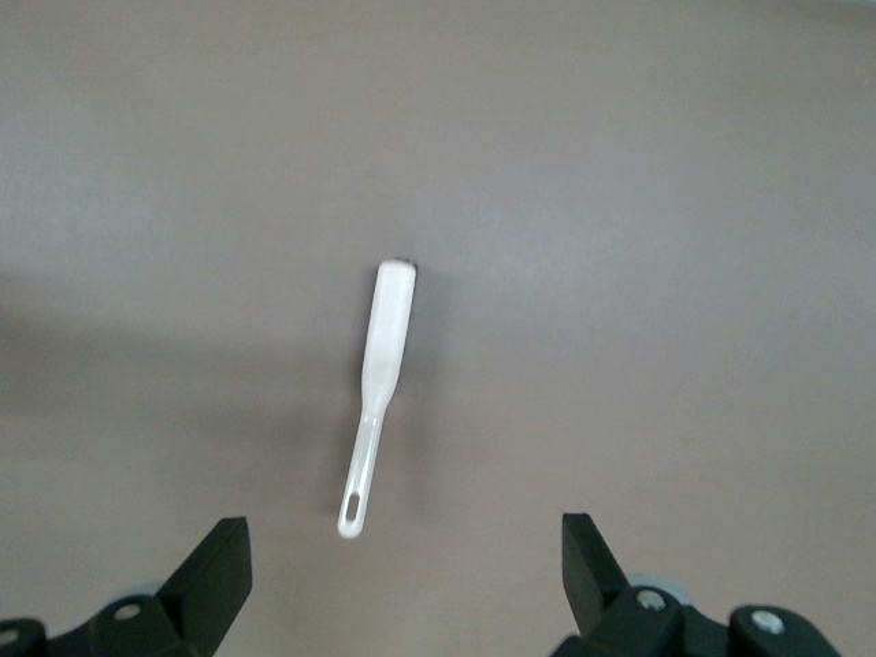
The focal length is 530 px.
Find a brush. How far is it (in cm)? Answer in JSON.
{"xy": [377, 390], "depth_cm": 54.4}
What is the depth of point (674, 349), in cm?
58.7
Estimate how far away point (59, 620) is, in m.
0.608
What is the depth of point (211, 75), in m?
0.566
